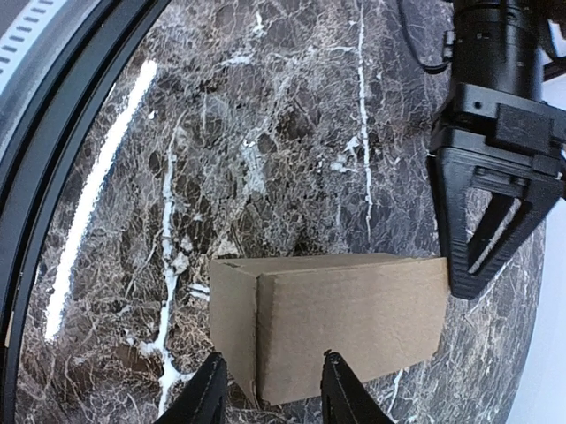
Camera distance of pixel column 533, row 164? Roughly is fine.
Roughly 0.10 meters from the viewpoint.

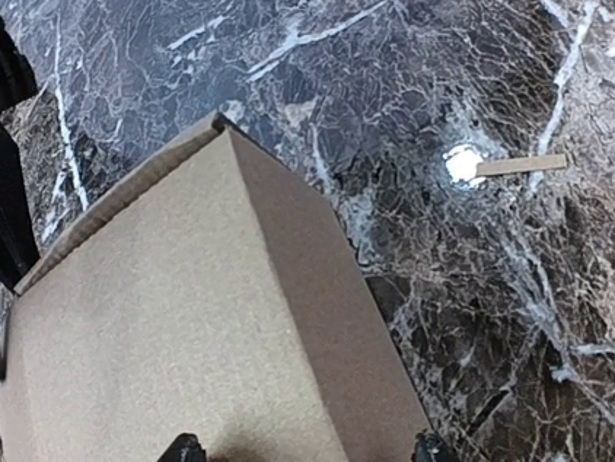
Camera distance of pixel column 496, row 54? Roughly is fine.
Roughly 0.16 meters from the viewpoint.

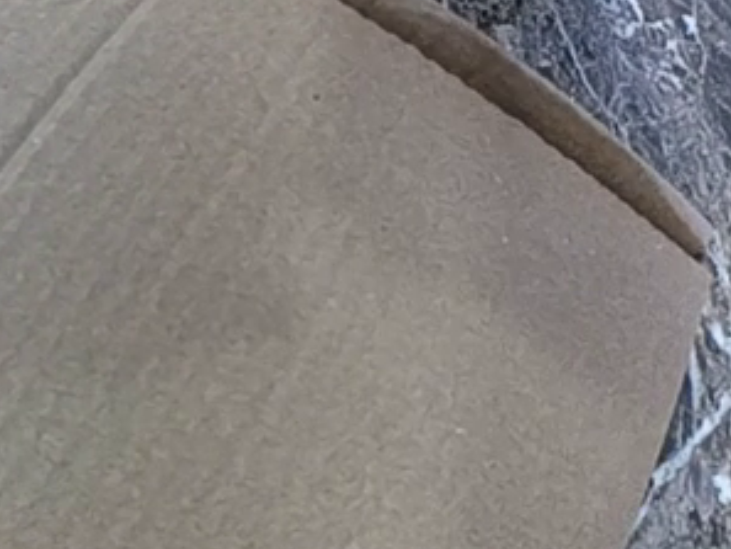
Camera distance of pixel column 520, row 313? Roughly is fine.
Roughly 0.12 meters from the viewpoint.

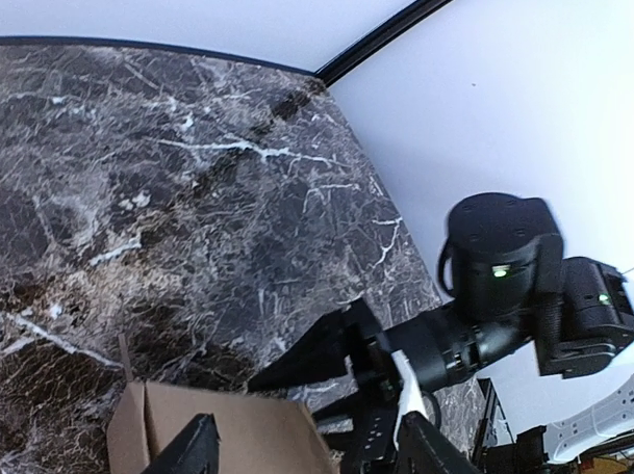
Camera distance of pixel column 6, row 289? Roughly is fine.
Roughly 0.15 meters from the viewpoint.

